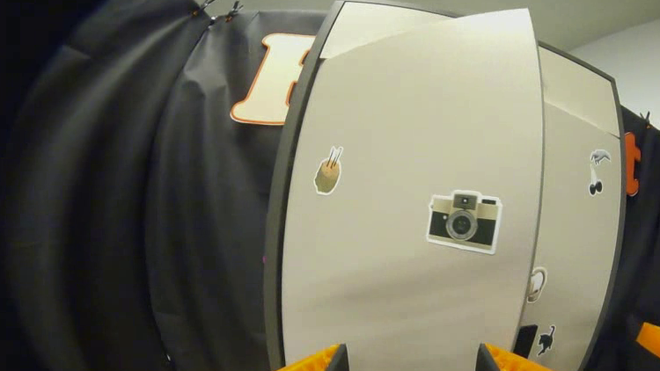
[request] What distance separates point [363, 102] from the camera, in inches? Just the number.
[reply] 10.0
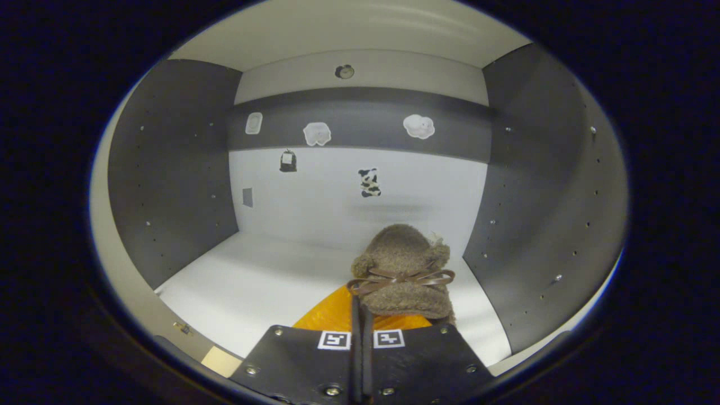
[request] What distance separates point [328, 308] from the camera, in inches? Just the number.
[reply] 3.8
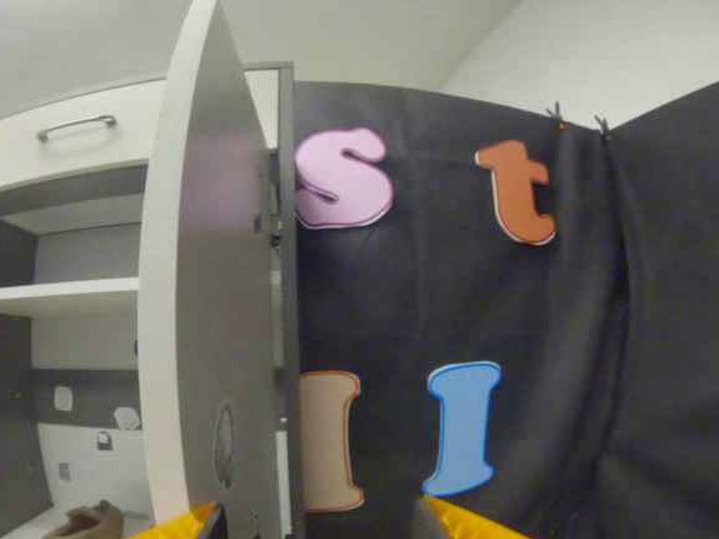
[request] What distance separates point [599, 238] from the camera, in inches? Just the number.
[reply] 31.3
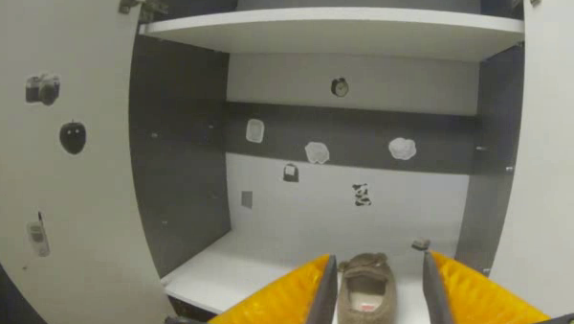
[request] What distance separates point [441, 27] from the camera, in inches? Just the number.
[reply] 9.6
